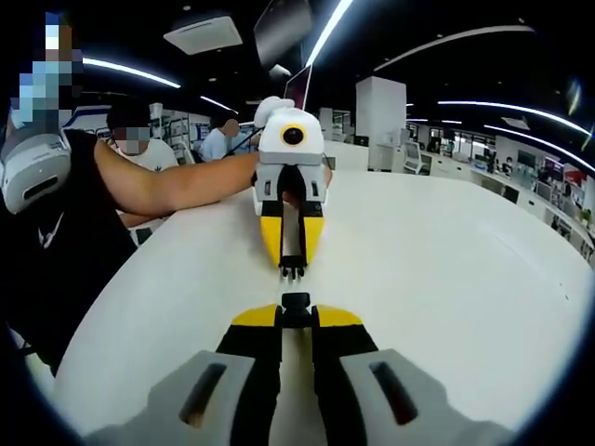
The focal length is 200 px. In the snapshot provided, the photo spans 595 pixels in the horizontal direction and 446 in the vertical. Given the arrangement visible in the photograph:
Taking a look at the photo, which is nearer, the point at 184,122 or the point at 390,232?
the point at 390,232

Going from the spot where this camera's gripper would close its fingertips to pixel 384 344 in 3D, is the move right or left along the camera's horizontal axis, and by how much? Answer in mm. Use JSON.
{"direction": "right", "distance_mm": 57}

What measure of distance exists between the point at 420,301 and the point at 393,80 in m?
5.35

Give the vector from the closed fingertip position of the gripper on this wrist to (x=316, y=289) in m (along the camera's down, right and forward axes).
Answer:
(0.007, 0.008, 0.049)

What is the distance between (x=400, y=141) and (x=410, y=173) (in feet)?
2.99

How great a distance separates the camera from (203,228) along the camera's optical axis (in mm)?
286

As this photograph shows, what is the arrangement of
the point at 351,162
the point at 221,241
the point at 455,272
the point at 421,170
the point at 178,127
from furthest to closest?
the point at 178,127 → the point at 421,170 → the point at 351,162 → the point at 221,241 → the point at 455,272

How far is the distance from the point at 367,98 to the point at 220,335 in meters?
5.10

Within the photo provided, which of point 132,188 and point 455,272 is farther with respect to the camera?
point 132,188

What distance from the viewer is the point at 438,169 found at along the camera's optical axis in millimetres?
2301

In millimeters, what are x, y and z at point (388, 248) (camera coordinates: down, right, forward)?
(32, 117, 230)

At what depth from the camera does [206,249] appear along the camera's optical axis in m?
0.23

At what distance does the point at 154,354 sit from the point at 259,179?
0.21 meters

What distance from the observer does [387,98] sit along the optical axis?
3567 millimetres

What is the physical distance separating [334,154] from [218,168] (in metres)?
1.90

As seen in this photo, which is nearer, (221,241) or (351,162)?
(221,241)

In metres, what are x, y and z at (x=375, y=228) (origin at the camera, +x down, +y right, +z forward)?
(0.008, 0.118, 0.280)

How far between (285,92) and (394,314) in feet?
3.46

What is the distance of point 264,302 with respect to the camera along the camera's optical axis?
162 mm

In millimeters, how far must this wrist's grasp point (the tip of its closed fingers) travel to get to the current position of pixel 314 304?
36

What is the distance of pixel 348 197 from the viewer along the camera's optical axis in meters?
0.41

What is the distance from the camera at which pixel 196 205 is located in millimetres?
354

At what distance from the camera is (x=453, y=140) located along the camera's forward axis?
346.7 cm

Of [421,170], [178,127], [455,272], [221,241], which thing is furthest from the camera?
[178,127]

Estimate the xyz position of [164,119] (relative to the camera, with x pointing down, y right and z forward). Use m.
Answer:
(-3.012, -3.836, 4.158)

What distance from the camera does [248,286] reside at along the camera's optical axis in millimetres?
179

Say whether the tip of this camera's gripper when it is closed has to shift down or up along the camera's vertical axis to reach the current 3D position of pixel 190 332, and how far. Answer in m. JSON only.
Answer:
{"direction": "down", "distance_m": 0.032}
